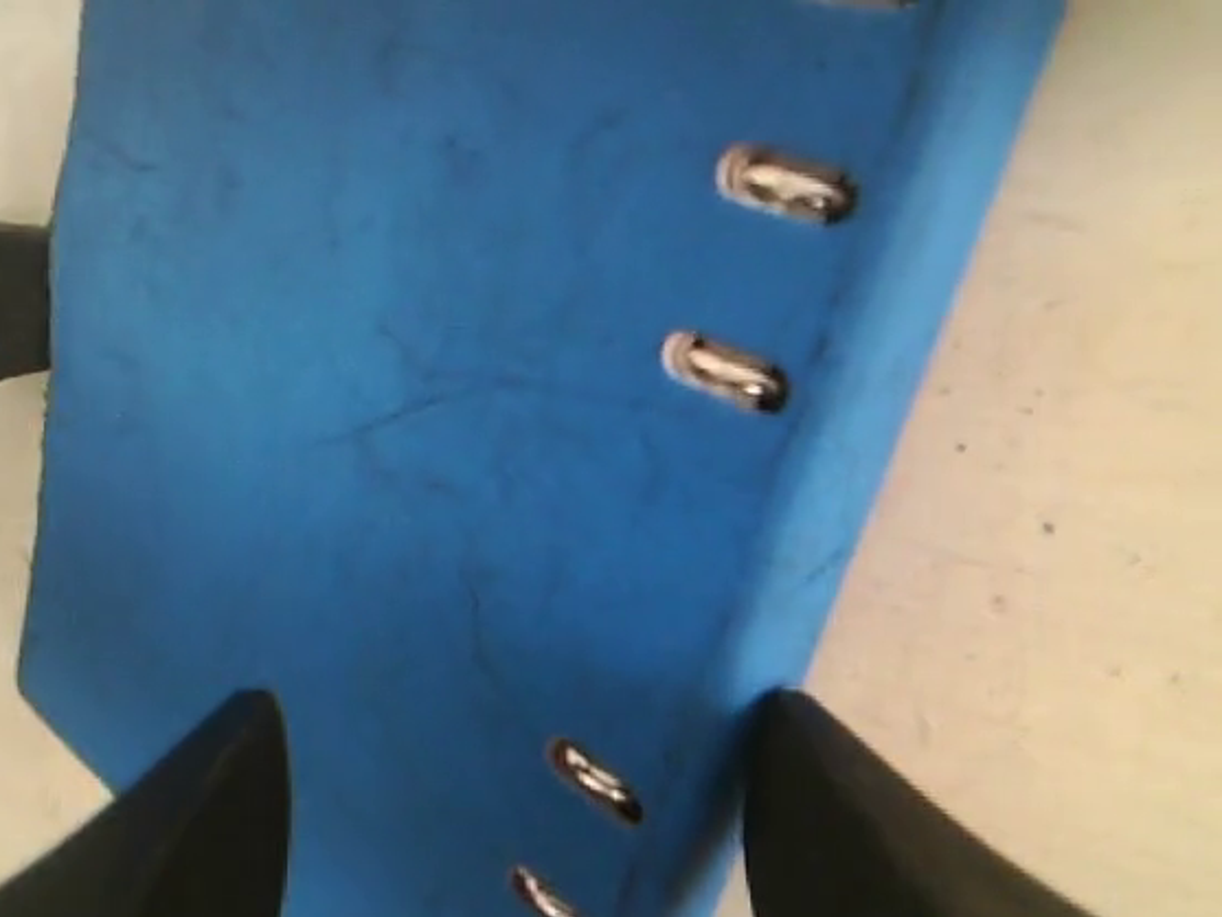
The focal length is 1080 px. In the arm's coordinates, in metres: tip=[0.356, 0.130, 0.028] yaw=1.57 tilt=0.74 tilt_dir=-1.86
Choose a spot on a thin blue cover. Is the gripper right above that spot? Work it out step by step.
Thin blue cover: at (380, 466)
Where the gripper would land: (550, 753)
Offset right in the picture ≈ -0.028 m
Offset up in the picture ≈ 0.030 m
Picture right, in the arm's axes = (cos(yaw), sin(yaw)) = (cos(1.57), sin(1.57)) = (0.001, 1.000)
Picture up, in the arm's axes = (-sin(yaw), cos(yaw)) = (-1.000, 0.001)
Move = offset right × picture right + offset up × picture up = -0.028 × (0.001, 1.000) + 0.030 × (-1.000, 0.001) = (-0.030, -0.028) m
New position = tip + move = (0.356, 0.130) + (-0.030, -0.028) = (0.326, 0.102) m
Distance to move = √((-0.030)² + (-0.028)²) = 0.041 m
Lined up (within 0.02 m)? 0.041 ≥ 0.02, so no
